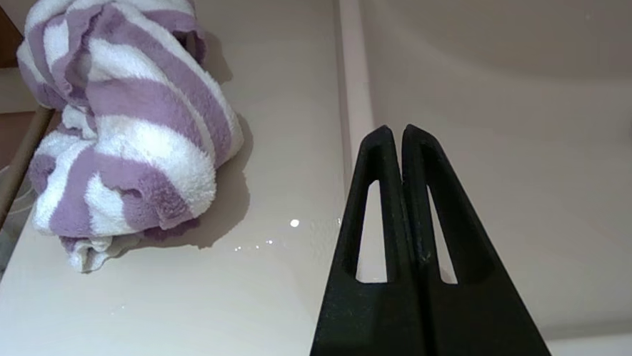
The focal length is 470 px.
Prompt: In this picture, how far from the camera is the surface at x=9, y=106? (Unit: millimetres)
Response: It's roughly 638 millimetres from the lens.

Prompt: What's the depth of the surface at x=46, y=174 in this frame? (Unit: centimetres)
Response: Around 30.2 centimetres.

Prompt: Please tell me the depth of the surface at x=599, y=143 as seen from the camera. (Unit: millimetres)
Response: 373 millimetres.

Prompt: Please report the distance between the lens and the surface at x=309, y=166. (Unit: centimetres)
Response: 33.8 centimetres.

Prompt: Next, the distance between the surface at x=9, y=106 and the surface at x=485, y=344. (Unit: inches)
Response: That's roughly 28.3 inches.

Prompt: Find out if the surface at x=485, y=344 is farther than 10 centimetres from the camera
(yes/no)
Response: No.

